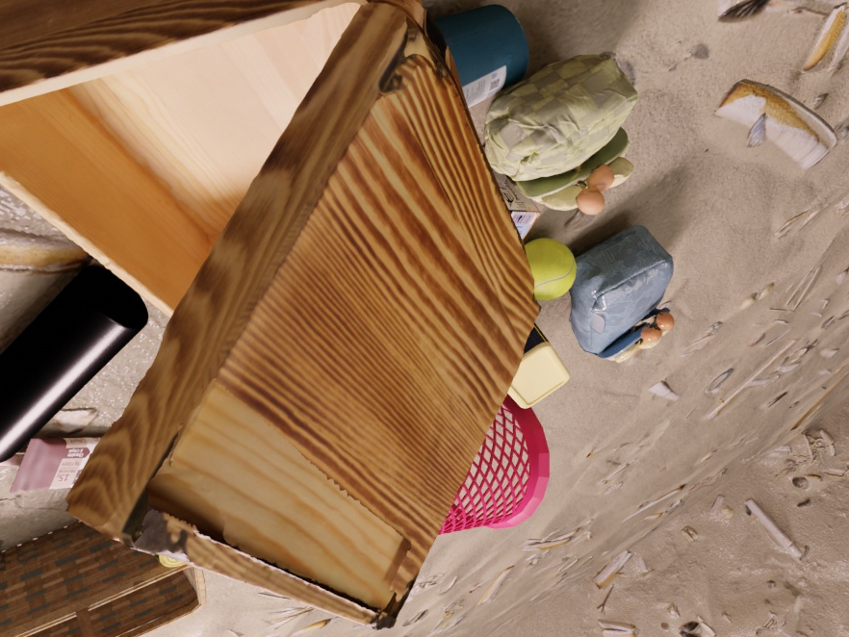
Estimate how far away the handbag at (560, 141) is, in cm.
69.1
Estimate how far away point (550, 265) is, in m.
0.89
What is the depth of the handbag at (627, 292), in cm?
102.6
